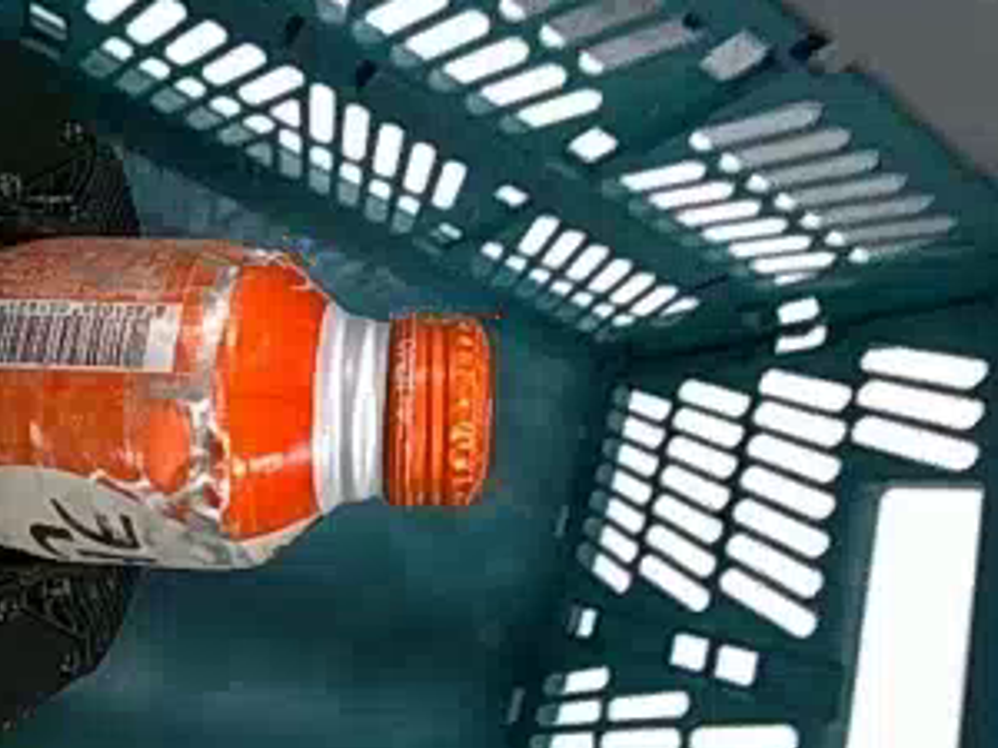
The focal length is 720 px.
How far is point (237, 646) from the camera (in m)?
0.29
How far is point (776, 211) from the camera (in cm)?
23.4
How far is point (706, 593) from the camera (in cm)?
28.0
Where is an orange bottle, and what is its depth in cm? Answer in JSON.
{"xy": [91, 400], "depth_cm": 12.9}
